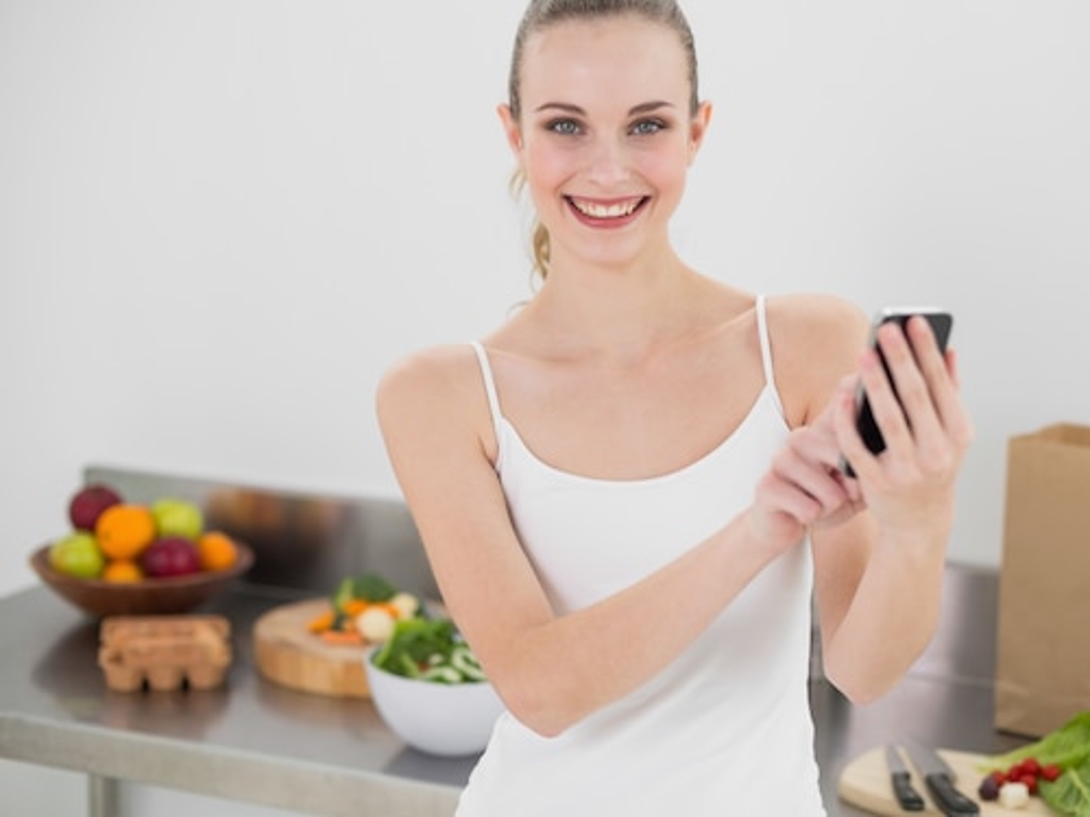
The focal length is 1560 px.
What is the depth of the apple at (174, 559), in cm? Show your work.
Edges: (140, 559), (200, 560)
Real size ≈ 8.0 cm
Size in the image = √((200 − 140)² + (560 − 559)²) = 60 px
Distance = focal length × real size / size in the image = 1560 × 8.0 / 60 = 208.0 cm
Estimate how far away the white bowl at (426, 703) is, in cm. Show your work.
Edges: (366, 677), (503, 709)
Real size ≈ 15.2 cm
Size in the image = √((503 − 366)² + (709 − 677)²) = 141 px
Distance = focal length × real size / size in the image = 1560 × 15.2 / 141 = 168.2 cm
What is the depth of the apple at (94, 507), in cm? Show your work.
Edges: (112, 488), (73, 527)
Real size ≈ 7.6 cm
Size in the image = √((112 − 73)² + (527 − 488)²) = 55 px
Distance = focal length × real size / size in the image = 1560 × 7.6 / 55 = 215.6 cm
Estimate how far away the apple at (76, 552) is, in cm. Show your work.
Edges: (48, 557), (104, 558)
Real size ≈ 7.5 cm
Size in the image = √((104 − 48)² + (558 − 557)²) = 56 px
Distance = focal length × real size / size in the image = 1560 × 7.5 / 56 = 208.9 cm
